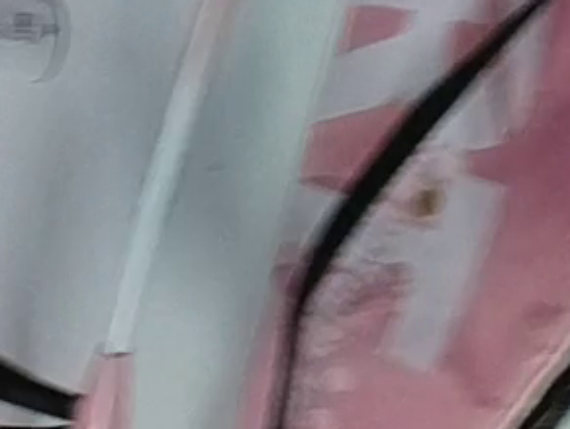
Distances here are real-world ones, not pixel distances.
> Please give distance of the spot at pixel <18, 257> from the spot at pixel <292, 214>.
29.3 centimetres
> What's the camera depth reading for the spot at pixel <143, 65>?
42.7 centimetres
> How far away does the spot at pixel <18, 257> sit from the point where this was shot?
52.9 centimetres
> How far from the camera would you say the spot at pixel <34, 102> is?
51.7 centimetres
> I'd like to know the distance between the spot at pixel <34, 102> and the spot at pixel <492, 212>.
39.5 centimetres
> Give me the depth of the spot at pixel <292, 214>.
34.3 centimetres
